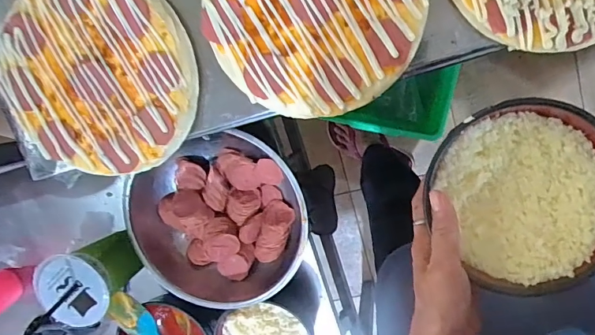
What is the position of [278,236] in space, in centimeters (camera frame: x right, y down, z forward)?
(-2.4, 9.5, 59.9)

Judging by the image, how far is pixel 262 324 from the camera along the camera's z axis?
0.600 metres

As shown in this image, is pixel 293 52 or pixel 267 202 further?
pixel 267 202

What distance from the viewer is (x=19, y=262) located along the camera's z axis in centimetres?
63.4

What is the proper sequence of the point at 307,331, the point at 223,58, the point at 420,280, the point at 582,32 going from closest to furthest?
the point at 420,280
the point at 582,32
the point at 223,58
the point at 307,331

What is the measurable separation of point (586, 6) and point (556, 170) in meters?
0.142

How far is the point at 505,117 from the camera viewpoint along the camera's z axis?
0.326 metres

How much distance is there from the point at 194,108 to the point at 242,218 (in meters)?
0.212

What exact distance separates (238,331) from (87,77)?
38.0cm

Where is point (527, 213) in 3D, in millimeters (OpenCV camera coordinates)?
(183, 36, 334)

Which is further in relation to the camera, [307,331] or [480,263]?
[307,331]

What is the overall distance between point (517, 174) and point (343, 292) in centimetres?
59.5

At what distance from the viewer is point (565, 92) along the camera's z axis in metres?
0.991

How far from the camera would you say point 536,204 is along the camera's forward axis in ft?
1.091

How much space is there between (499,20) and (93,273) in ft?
1.678

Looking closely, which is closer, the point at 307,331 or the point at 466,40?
the point at 466,40

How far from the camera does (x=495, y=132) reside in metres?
0.333

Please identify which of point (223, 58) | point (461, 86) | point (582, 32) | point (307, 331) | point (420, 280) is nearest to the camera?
point (420, 280)

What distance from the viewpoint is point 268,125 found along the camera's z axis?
60.0 cm

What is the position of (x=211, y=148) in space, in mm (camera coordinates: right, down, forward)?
(-117, -25, 617)

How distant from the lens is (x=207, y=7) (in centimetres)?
41.7

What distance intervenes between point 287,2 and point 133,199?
34.4 cm

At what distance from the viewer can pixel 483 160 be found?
33.7cm
